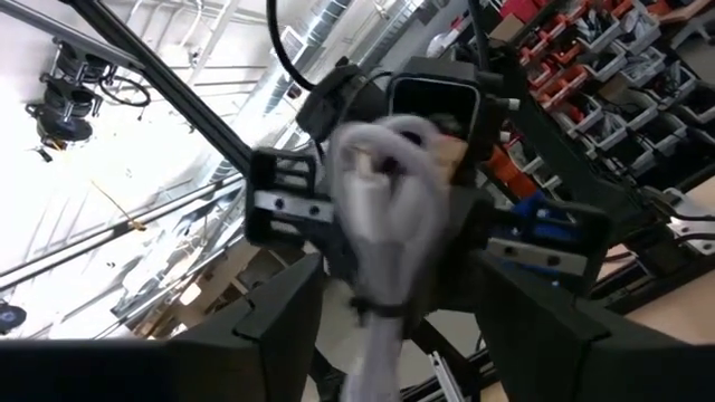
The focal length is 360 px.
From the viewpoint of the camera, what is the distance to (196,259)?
14.829 feet

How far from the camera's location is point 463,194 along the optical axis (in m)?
0.17

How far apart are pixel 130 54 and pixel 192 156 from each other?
346.1 centimetres

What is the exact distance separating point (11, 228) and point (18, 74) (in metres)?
1.27

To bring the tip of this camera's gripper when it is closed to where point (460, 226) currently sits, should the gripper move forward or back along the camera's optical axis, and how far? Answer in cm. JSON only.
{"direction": "forward", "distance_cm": 5.0}

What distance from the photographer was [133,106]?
2.67 m

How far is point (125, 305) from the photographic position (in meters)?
4.38

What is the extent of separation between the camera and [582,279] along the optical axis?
16.8 cm

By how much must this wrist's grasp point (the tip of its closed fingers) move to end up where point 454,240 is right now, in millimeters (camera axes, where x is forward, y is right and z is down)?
(54, 32, -2)

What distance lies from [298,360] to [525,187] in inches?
101.08

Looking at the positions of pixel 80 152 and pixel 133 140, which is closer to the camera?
pixel 80 152

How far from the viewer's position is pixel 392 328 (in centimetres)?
10.9

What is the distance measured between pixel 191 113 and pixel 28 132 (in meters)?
2.54

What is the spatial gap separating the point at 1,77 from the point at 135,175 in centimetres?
137.2

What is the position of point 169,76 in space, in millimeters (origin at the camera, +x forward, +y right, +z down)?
(592, -314, -210)

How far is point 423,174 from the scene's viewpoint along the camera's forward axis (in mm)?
85

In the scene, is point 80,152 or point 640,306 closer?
point 640,306

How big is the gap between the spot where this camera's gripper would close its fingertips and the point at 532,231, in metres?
0.10

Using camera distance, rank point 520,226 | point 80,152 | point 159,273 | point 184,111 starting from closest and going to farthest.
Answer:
point 520,226 → point 184,111 → point 80,152 → point 159,273

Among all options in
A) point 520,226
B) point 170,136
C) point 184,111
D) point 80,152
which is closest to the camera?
point 520,226

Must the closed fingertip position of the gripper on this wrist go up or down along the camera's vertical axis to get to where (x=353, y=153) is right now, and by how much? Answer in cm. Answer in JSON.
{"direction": "up", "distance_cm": 3.1}

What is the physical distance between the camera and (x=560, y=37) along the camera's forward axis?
70.65 inches

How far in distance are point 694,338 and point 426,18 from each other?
4.71m

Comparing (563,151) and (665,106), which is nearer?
(563,151)

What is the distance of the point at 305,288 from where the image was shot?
82mm

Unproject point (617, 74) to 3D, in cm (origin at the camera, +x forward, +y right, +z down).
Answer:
(175.3, 126.5, -63.4)

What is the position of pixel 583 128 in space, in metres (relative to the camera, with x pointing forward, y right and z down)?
(1.843, 1.155, -0.384)
